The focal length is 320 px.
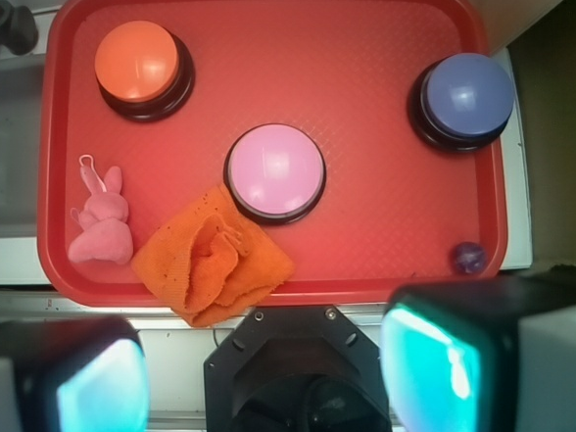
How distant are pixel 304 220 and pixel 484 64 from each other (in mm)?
202

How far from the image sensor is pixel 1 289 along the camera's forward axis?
26.7 cm

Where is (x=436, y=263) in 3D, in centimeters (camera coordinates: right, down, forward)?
(13.5, 4.3, 29.8)

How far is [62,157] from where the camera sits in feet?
0.891

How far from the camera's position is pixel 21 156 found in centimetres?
27.3

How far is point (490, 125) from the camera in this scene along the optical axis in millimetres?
267

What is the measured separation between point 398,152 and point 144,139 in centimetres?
23.2

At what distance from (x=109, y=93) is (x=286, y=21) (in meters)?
0.175

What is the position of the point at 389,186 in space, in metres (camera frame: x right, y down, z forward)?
(0.092, -0.027, 0.299)

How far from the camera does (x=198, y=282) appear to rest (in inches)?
9.82

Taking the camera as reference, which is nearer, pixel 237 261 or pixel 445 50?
pixel 237 261

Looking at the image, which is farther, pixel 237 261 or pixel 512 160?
pixel 512 160

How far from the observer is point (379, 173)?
0.981 feet

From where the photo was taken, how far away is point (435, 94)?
272 millimetres

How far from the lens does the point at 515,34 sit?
0.886 feet

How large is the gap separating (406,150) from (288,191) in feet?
0.414

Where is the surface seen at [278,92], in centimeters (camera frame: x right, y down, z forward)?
(-0.8, -11.3, 29.6)

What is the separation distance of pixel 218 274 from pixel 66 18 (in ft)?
0.920

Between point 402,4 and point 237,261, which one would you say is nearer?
point 237,261

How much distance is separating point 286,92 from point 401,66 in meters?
0.114

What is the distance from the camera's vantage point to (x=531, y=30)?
0.299 m
